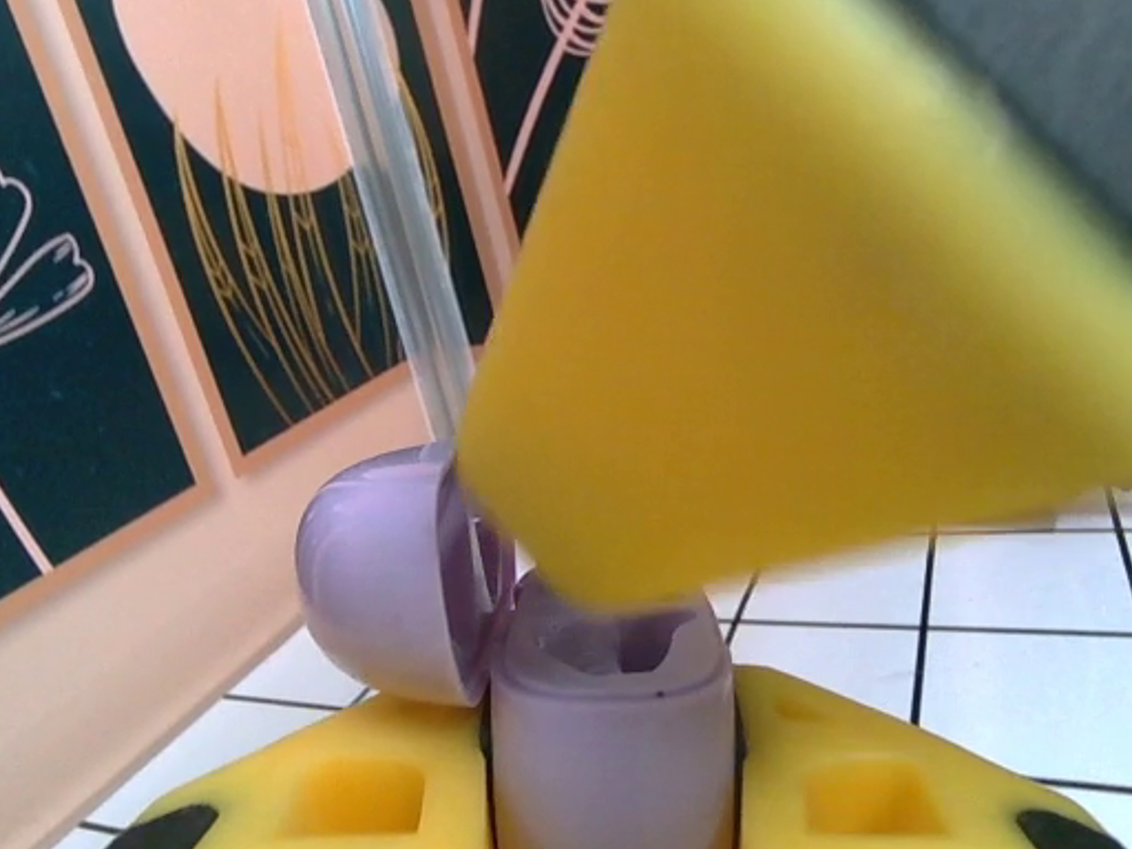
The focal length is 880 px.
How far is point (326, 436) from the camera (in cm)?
68.7
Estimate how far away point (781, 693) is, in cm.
8.1
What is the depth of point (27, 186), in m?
0.489
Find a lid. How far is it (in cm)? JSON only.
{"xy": [403, 604], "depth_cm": 6.7}
